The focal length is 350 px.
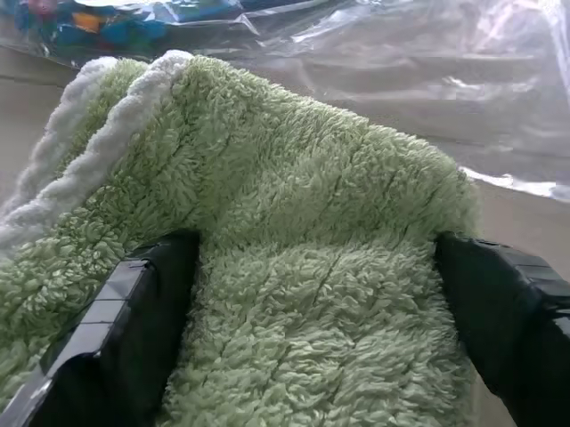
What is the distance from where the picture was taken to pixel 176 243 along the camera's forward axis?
0.277 ft

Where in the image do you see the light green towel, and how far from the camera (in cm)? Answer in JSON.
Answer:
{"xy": [303, 222], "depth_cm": 9.0}

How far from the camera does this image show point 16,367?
72 mm

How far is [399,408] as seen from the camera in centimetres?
6.9

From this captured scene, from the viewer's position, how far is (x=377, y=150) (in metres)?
0.091

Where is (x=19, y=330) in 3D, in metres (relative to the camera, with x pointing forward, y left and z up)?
(0.072, 0.054, -0.024)

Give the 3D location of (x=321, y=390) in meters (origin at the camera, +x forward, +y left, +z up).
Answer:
(0.070, -0.008, -0.035)

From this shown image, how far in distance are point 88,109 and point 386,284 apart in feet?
0.299

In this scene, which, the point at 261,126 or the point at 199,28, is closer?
the point at 261,126

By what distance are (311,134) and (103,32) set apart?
0.379ft

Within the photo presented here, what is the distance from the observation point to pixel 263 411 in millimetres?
67

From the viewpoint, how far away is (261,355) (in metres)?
0.074

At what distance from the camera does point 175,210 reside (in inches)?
3.68

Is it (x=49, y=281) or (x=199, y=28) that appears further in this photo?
(x=199, y=28)

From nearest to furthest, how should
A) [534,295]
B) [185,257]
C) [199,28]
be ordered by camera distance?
[534,295], [185,257], [199,28]

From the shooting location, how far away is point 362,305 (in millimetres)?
80
